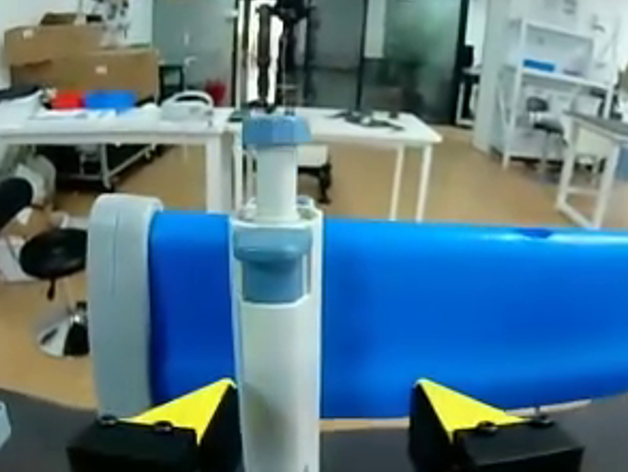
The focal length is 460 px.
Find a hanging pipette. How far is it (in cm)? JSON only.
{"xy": [275, 389], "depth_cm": 11.2}
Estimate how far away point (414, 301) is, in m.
0.144
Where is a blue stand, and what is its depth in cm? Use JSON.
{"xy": [515, 310], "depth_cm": 14.7}
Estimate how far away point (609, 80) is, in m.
4.027
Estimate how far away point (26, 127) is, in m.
1.489
